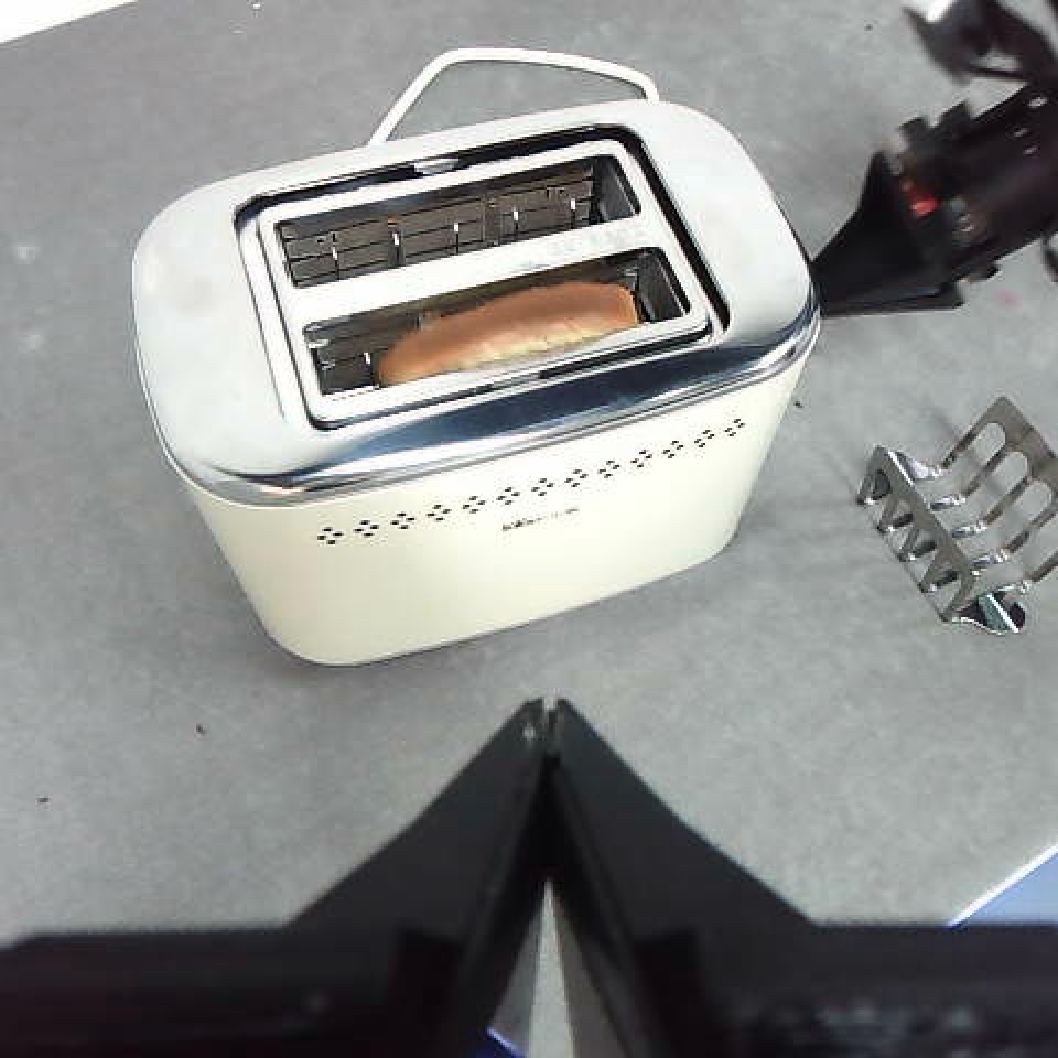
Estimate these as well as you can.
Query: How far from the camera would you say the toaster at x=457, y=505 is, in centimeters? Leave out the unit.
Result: 36.0
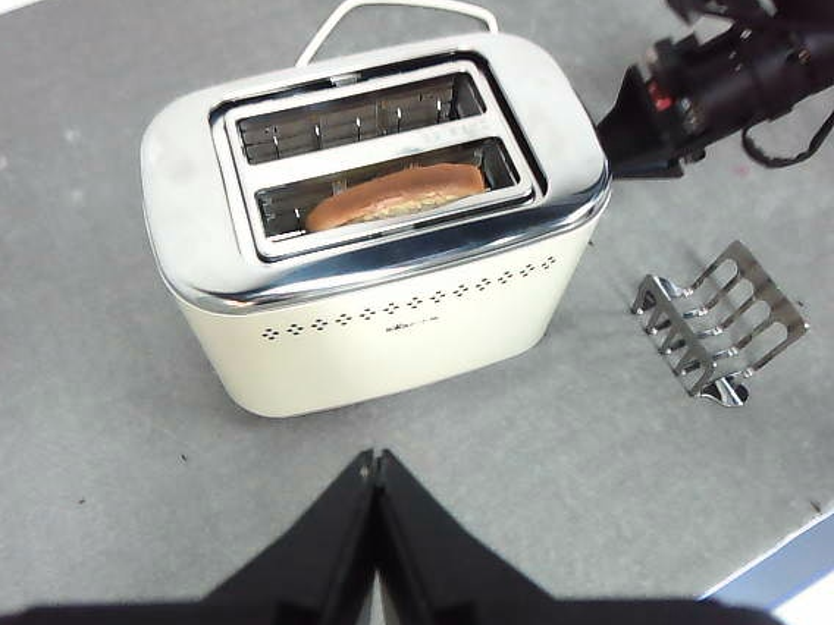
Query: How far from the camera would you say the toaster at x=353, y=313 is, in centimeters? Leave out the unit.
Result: 35.1
